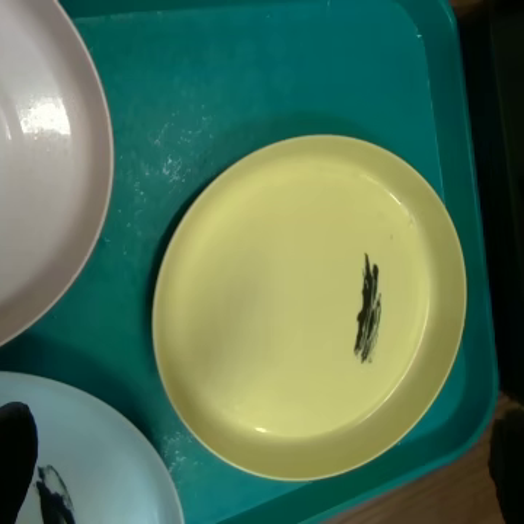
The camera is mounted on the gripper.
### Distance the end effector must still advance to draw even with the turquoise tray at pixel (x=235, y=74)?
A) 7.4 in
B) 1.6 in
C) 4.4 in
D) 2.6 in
A

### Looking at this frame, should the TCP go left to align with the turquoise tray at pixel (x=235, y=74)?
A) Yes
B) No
A

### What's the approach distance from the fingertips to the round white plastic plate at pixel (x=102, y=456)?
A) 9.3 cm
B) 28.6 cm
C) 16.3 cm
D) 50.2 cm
A

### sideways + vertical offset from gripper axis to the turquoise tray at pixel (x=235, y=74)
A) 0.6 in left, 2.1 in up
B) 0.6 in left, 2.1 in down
A

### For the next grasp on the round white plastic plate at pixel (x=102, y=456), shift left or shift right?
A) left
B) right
A

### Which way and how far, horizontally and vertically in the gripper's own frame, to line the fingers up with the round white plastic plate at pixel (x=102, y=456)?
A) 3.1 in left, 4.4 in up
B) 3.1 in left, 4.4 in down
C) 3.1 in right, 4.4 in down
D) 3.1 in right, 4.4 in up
B

